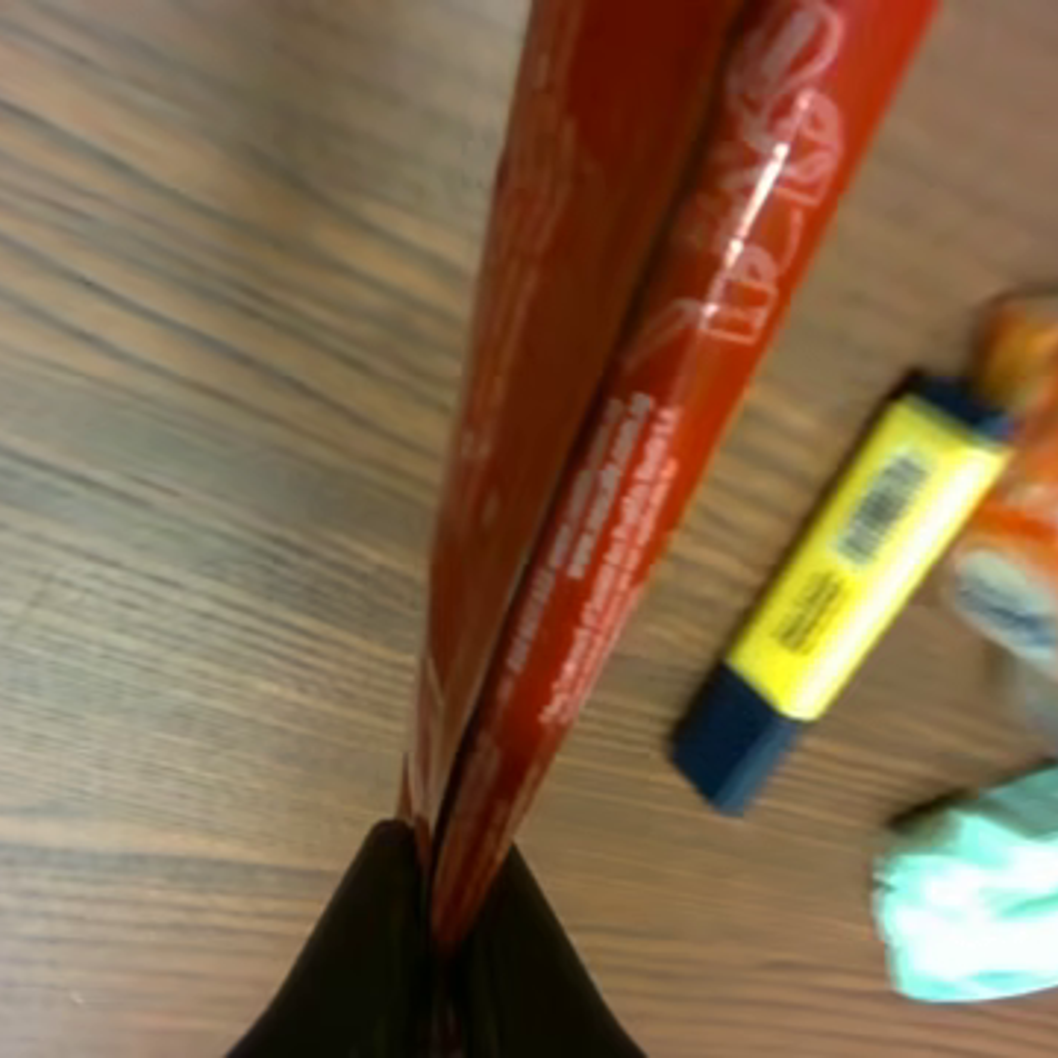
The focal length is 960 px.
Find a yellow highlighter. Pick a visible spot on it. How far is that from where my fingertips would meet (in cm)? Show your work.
Where the fingertips would meet: pixel (450, 875), depth ≈ 9.5 cm
Yellow highlighter: pixel (936, 451), depth ≈ 20.0 cm
Forward = object depth - fingertip depth = 20.0 - 9.5 = 10.5 cm
Right of the fingertips ≈ 10.2 cm
Down from the fingertips ≈ -5.1 cm
Distance = sqrt(forward^2 + right^2 + down^2) = sqrt(10.5^2 + 10.2^2 + (-5.1)^2) = 15.5 cm
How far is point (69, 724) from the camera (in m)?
0.222
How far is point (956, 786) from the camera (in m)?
0.280
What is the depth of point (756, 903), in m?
0.293
